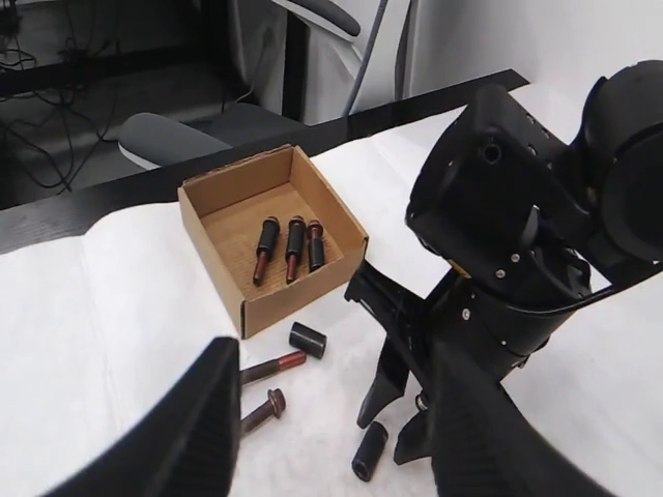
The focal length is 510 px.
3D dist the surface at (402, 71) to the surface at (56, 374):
591 mm
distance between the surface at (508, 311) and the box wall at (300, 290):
205 mm
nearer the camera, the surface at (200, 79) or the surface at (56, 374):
the surface at (56, 374)
